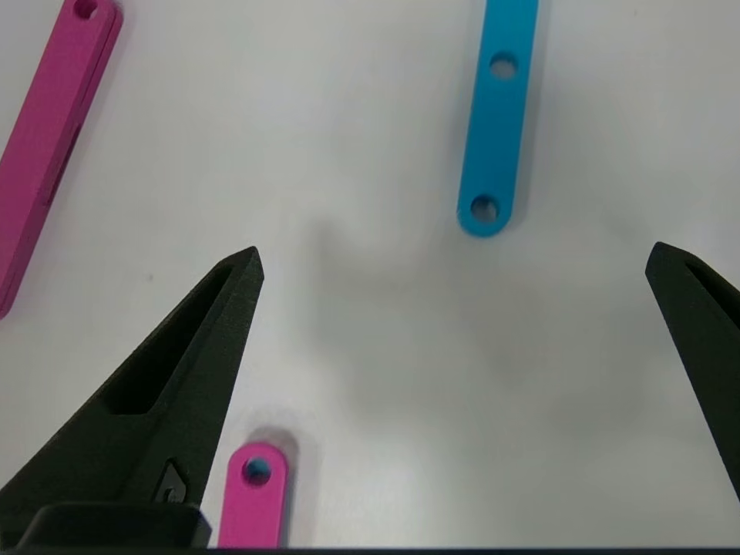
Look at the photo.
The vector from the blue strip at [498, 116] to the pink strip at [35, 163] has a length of 163 mm.
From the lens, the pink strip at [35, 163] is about 189 mm away.
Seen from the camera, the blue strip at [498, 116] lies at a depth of 167 mm.
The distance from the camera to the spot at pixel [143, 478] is 75 mm.
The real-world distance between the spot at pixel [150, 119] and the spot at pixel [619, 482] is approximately 209 mm.
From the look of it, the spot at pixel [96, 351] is 188 mm from the camera.
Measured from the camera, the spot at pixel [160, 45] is 196 mm away.
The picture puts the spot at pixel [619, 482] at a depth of 158 mm.
